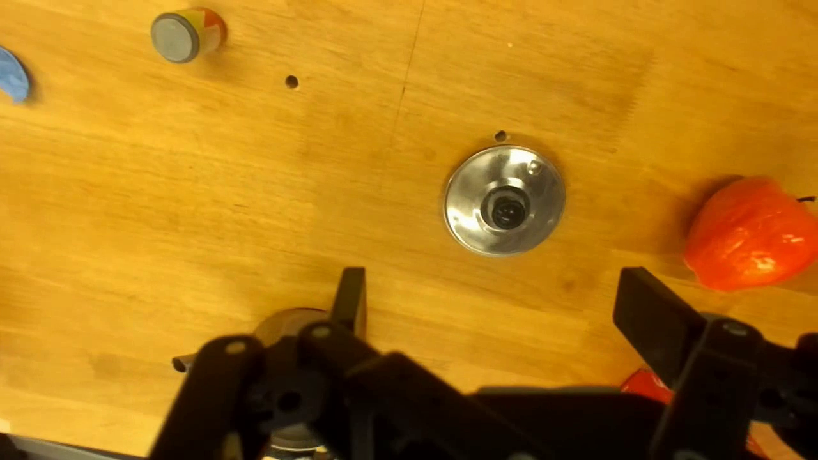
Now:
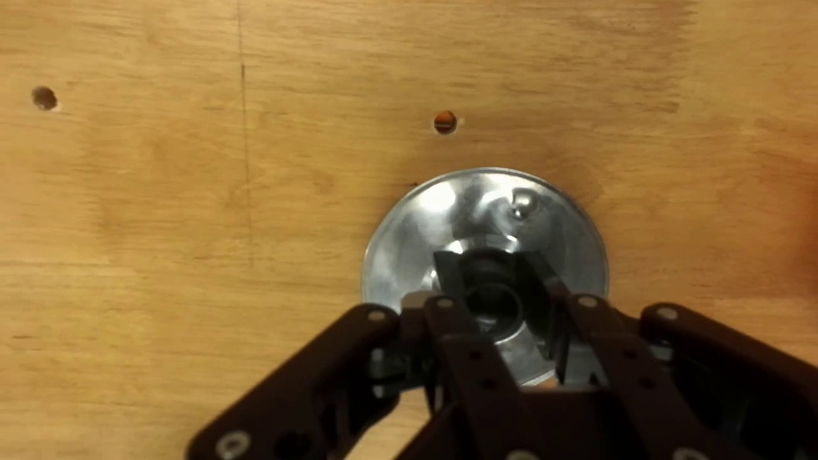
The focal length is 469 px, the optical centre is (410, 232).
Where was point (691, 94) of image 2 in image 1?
[623, 147]
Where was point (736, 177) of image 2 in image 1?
[634, 190]
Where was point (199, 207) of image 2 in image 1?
[359, 154]
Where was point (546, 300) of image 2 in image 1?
on the gripper
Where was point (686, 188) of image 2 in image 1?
[609, 191]
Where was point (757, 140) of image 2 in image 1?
[648, 174]
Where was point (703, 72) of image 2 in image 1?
[631, 137]
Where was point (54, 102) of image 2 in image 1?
[296, 85]
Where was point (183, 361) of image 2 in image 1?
[328, 234]
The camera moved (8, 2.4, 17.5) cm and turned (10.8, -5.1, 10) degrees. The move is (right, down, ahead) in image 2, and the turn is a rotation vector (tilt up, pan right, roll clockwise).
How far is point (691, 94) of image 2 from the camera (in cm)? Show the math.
Same point in image 1: (623, 147)
Lens distortion: small
With the camera's turn undone = (623, 147) rotated by (-10.8, 5.1, -10) degrees = (659, 194)
Shift in y = 194 - 94 = 100 px
Pixels from centre = 194 - 232 = -38 px
Depth = (focal length * move down - pixels from centre * move ahead) / shift = (469 * 2.4 - (-38) * 17.5) / 100 = (1125.6 - (-665)) / 100 = 1790.6 / 100 = 17.9 cm
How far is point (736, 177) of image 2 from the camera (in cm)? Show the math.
Same point in image 1: (634, 190)
Lens distortion: small
With the camera's turn undone = (634, 190) rotated by (-10.8, 5.1, -10) degrees = (682, 235)
Shift in y = 235 - 177 = 58 px
Pixels from centre = 235 - 232 = 3 px
Depth = (focal length * move down - pixels from centre * move ahead) / shift = (469 * 2.4 - 3 * 17.5) / 58 = (1125.6 - 52.5) / 58 = 1073.1 / 58 = 18.5 cm
